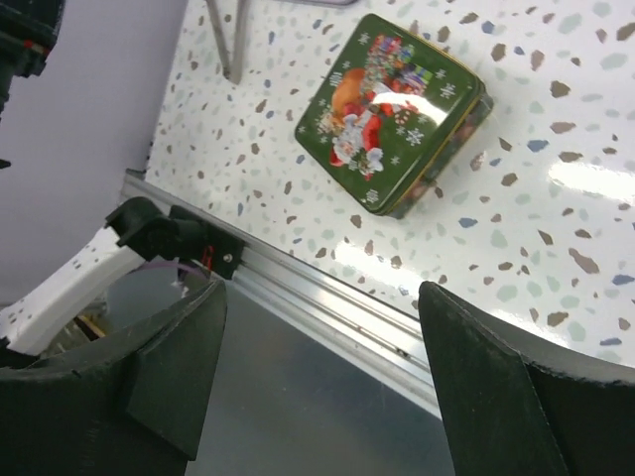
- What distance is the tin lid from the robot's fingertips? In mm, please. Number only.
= 321
